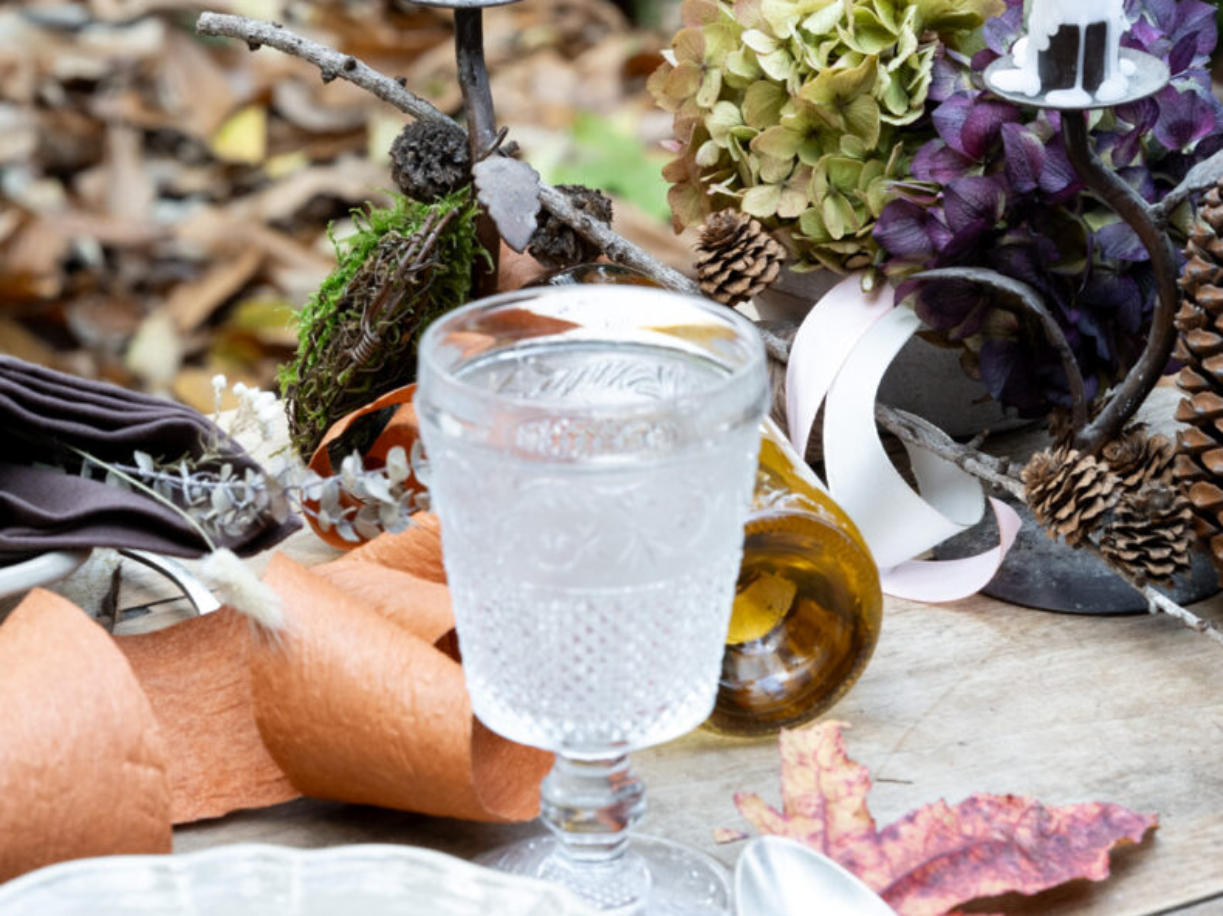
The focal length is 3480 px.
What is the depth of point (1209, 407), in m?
1.013
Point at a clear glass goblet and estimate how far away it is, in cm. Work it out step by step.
Location: (595, 559)
Edges: (576, 283), (618, 910)
Size in the image = sqrt((618 - 576)^2 + (910 - 283)^2) = 628 px
True size ≈ 15.2 cm
Distance = focal length * true size / size in the image = 3480 * 15.2 / 628 = 84.2 cm
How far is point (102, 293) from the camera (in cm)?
208.0
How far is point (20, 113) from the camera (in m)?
2.242
